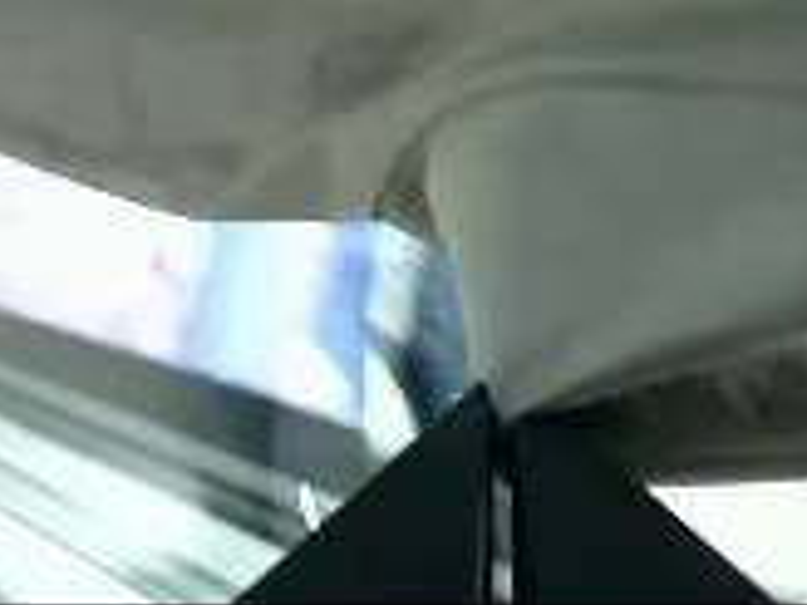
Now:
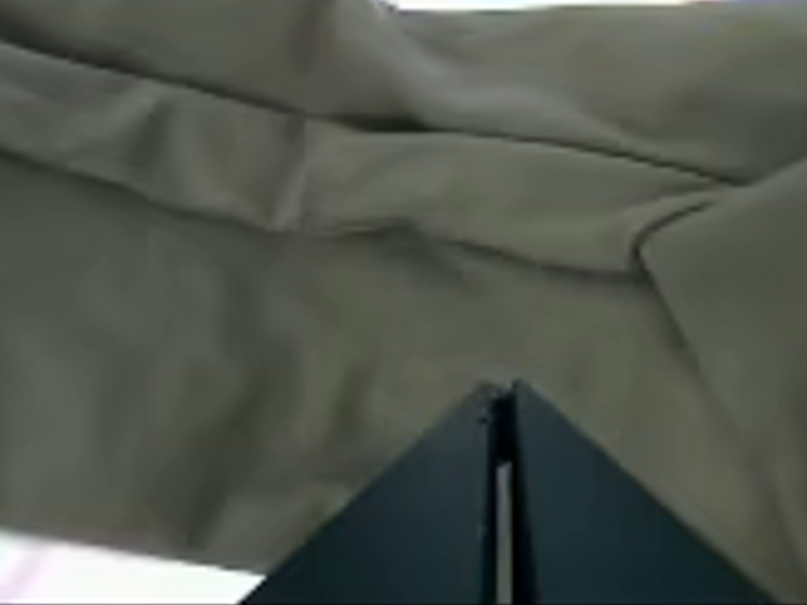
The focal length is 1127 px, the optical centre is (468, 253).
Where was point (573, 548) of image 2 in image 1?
on the gripper
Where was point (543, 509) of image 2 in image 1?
on the gripper
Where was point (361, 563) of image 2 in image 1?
on the gripper
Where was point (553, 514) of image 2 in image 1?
on the gripper
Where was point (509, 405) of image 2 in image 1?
on the gripper
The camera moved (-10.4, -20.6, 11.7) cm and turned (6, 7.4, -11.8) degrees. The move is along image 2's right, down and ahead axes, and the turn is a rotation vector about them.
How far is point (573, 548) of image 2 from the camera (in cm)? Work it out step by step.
Match in image 1: it moves with the camera, so can't triangulate
Depth by eye ~ 11.3 cm
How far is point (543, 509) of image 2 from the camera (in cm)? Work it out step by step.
Match in image 1: it moves with the camera, so can't triangulate
Depth by eye ~ 12.4 cm
